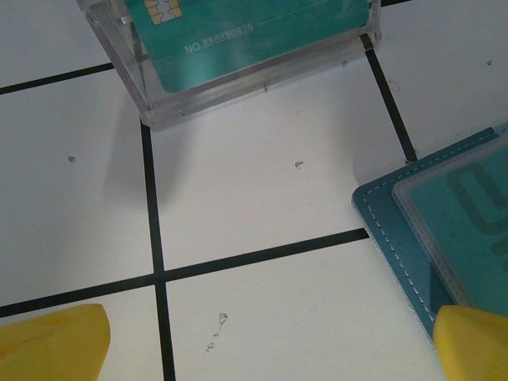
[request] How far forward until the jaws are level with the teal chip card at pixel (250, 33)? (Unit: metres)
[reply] Roughly 0.071 m ahead of the tips.
